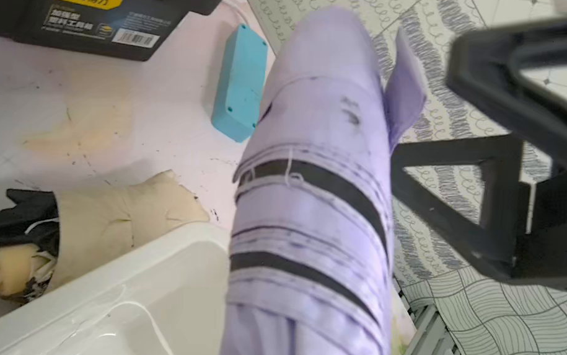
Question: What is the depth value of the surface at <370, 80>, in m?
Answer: About 0.129 meters

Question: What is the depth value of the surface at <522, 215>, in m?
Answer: About 0.193 meters

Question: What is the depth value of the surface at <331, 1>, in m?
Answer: About 0.669 meters

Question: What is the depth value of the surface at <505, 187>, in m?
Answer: About 0.196 meters

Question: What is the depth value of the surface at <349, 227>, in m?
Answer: About 0.089 meters

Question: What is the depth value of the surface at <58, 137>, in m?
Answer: About 0.371 meters

